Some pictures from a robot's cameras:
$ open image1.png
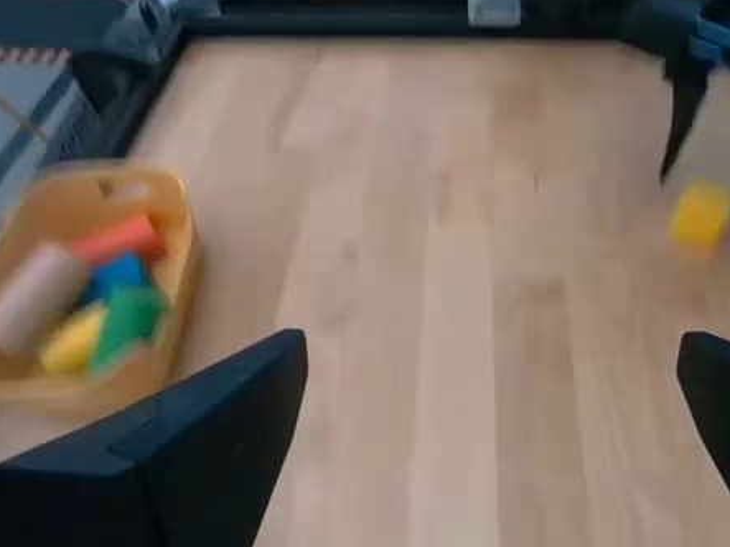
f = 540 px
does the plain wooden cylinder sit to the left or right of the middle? left
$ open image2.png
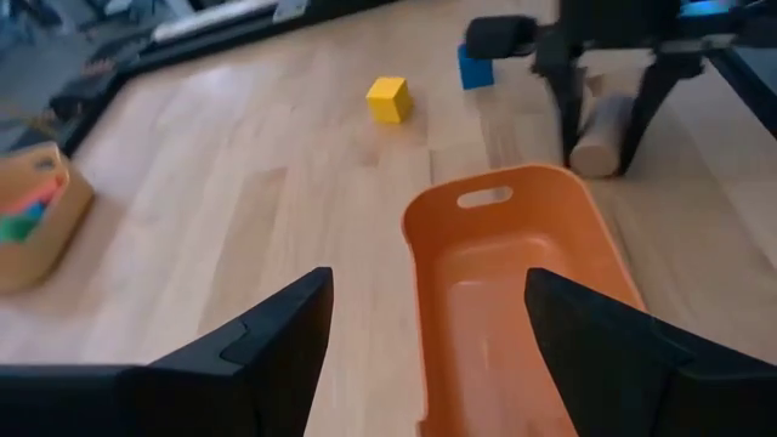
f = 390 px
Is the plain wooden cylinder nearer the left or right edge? right
